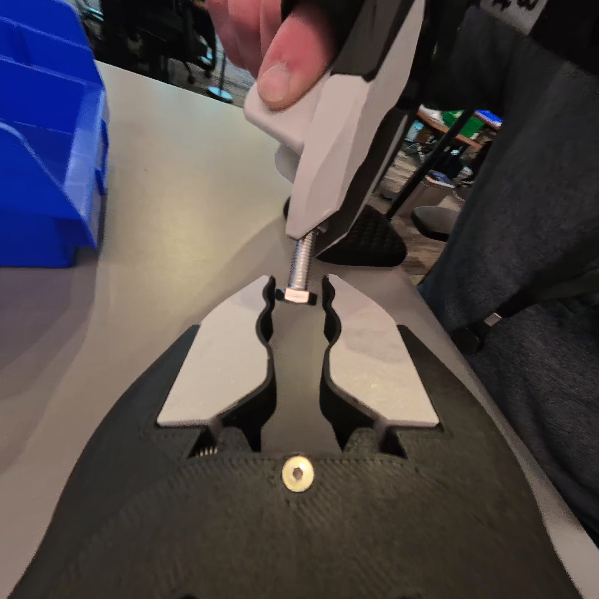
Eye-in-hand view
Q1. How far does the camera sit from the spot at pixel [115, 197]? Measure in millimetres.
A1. 239mm

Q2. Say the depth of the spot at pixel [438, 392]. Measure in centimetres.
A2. 6.9cm

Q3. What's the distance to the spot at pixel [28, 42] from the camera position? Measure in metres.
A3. 0.211m

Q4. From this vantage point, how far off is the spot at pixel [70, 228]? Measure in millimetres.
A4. 154mm

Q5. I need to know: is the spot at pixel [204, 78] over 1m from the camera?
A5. yep

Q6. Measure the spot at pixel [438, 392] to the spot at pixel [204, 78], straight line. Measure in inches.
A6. 136.7in

